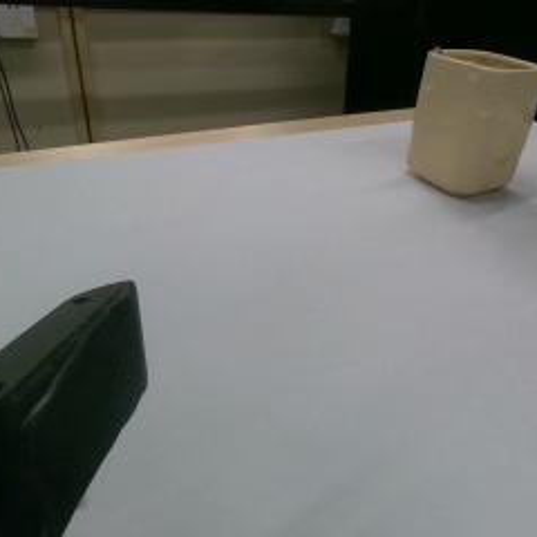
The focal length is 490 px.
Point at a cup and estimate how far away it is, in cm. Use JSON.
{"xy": [482, 86], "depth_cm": 37.1}
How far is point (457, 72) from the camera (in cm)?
38.1
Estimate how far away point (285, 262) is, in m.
0.310
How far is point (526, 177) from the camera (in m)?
0.484
